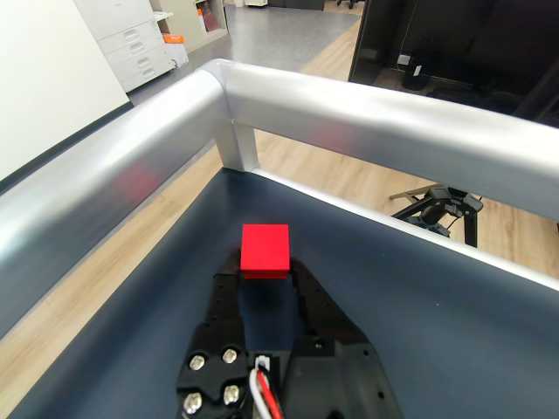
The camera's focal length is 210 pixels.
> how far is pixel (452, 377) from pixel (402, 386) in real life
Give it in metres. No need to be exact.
0.03 meters
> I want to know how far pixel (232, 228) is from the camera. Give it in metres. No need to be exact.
Roughly 0.17 meters.
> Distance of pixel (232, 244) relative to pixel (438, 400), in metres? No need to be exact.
Roughly 0.14 meters in a straight line.
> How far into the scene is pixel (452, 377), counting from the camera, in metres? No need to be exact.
Around 0.11 meters.
